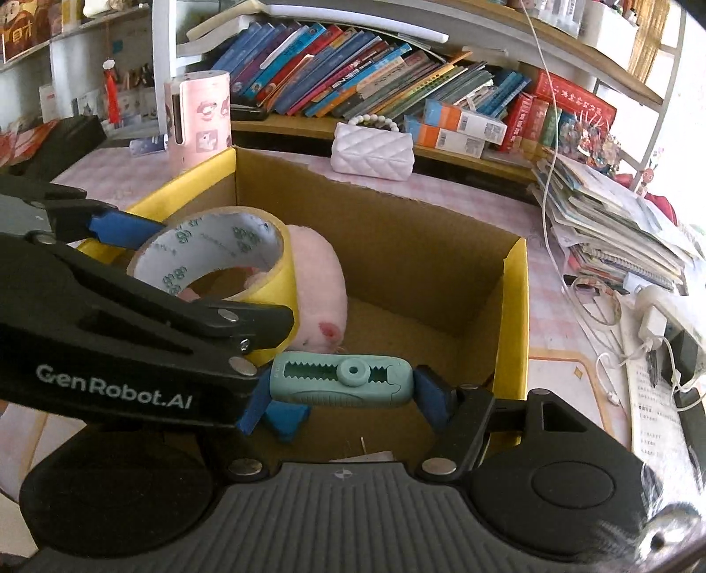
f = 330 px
Operator: Estimate the distance between the camera and the point at x=239, y=170.
Robot: About 25.4 cm
Operator: In the actual world, the point at x=140, y=402 is how far from the point at x=515, y=364?
Robot: About 14.3 cm
Operator: Find the distance between the point at x=380, y=42 and the point at x=342, y=277.
Robot: About 47.3 cm
Operator: How far off is the point at x=209, y=149 from whoever took this picture?
Robot: About 35.0 cm
